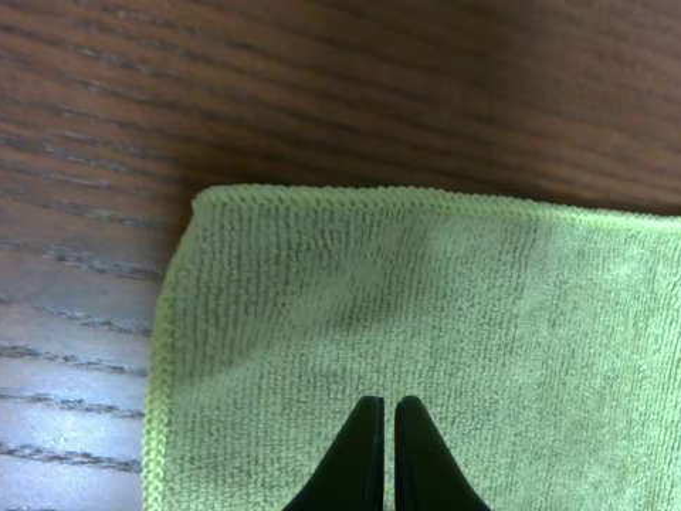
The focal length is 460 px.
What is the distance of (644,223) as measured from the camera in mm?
134

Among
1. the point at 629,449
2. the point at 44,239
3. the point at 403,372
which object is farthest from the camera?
the point at 629,449

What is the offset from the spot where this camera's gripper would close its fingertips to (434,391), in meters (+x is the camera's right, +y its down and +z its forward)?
(0.018, 0.004, 0.034)

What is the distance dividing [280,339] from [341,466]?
0.054m

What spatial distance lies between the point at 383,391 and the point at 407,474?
62 mm

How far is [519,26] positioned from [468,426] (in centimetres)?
11.4

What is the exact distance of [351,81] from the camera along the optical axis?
0.367ft

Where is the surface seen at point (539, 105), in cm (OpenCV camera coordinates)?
(5.6, -4.2, 12.4)

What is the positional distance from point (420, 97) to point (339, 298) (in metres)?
0.055

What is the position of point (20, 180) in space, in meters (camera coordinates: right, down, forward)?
(-0.065, -0.015, 0.101)

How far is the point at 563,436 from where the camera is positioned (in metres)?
0.141

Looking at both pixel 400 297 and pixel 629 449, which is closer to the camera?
pixel 400 297

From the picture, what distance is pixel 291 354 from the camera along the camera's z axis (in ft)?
0.384

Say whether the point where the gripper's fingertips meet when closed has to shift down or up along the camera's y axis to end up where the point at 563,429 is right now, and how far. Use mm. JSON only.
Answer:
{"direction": "down", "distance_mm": 22}

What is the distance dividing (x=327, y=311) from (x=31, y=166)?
7.0 cm

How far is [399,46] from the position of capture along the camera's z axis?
0.371 feet

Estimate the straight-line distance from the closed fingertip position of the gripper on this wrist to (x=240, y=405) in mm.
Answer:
40

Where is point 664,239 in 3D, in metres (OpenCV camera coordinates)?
(0.104, -0.005, 0.137)

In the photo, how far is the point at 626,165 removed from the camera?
0.436ft

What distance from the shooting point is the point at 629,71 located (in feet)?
0.421

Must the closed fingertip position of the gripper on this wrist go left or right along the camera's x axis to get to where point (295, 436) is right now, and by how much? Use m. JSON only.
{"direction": "left", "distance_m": 0.020}

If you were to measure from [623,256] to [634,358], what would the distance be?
0.116ft

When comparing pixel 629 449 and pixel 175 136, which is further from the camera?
pixel 629 449

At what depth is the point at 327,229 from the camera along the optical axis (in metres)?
0.111

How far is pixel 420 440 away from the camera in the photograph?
0.232ft

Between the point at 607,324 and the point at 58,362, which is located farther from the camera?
the point at 607,324

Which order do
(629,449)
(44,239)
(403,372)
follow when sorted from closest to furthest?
(44,239) → (403,372) → (629,449)
